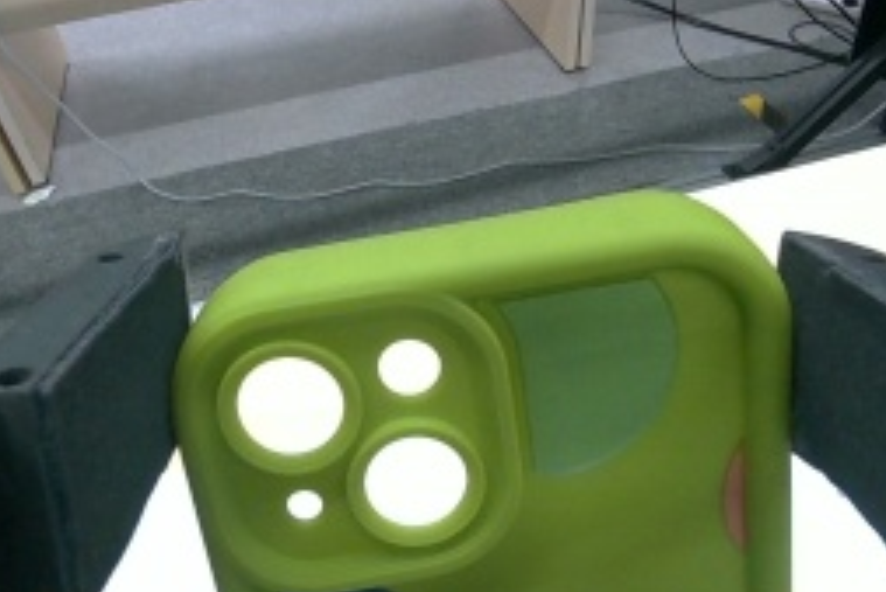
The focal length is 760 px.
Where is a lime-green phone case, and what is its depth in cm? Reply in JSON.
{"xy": [481, 394], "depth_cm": 8.8}
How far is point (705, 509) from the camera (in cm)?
9.3
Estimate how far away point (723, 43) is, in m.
1.746
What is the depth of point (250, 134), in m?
1.642
